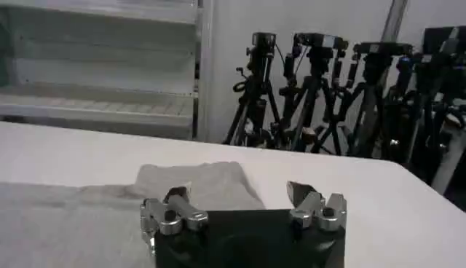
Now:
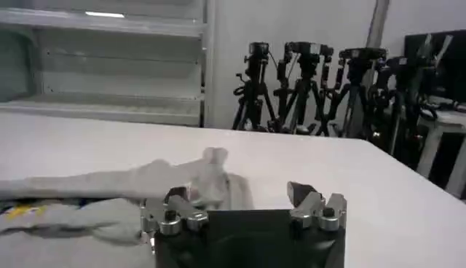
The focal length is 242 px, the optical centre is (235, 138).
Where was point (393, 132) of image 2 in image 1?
[411, 139]
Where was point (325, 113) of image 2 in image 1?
[335, 113]
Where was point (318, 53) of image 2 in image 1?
[331, 47]
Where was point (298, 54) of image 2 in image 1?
[309, 47]
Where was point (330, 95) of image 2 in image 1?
[341, 94]
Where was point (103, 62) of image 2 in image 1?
[86, 50]
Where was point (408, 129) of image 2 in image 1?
[429, 136]
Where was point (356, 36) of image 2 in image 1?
[371, 28]
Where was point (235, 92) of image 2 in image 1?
[235, 89]
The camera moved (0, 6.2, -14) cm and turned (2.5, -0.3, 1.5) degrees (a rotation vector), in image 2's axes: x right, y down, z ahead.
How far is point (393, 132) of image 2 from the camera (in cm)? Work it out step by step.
In image 1: (411, 139)
Lens distortion: small
Corrected for the turn = (411, 139) rotated by (-2.5, 0.3, -1.5) degrees = (413, 145)
Shift in x = 413 - 393 = 20 px
Pixels from centre = 413 - 235 = 178 px
Depth = (focal length * move right - pixels from centre * move ahead) / shift = (242 * 0 - 178 * (-14)) / 20 = (0 - (-2492)) / 20 = 2492 / 20 = 124.6 cm
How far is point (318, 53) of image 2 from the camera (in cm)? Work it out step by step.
In image 1: (331, 47)
Lens distortion: small
Corrected for the turn = (331, 47) rotated by (-2.5, 0.3, -1.5) degrees = (329, 56)
Shift in x = 329 - 318 = 11 px
Pixels from centre = 329 - 235 = 94 px
Depth = (focal length * move right - pixels from centre * move ahead) / shift = (242 * 0 - 94 * (-14)) / 11 = (0 - (-1316)) / 11 = 1316 / 11 = 119.6 cm
